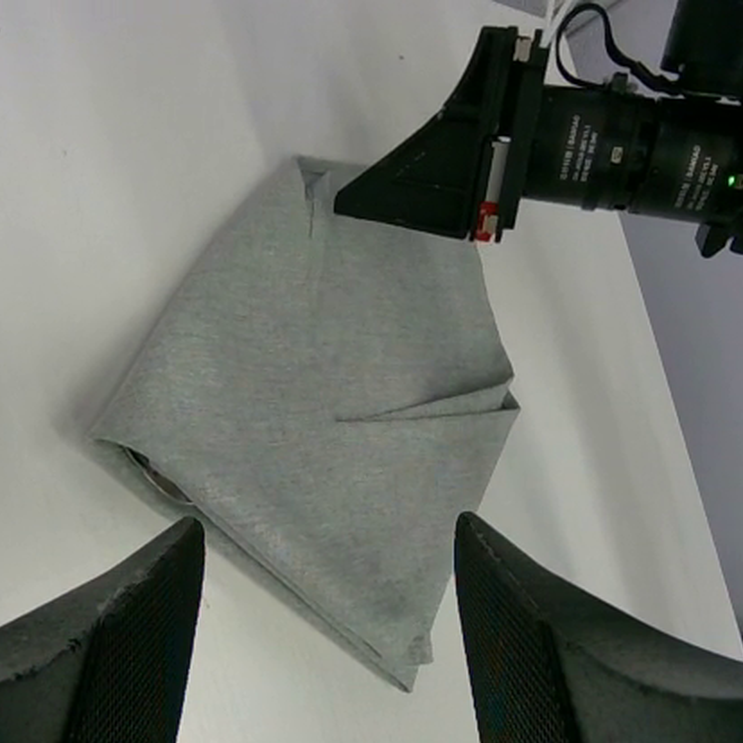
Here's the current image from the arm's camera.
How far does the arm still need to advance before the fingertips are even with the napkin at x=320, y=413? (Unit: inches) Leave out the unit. 7.6
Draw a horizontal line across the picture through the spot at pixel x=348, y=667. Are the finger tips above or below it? above
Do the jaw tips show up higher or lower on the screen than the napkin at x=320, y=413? lower
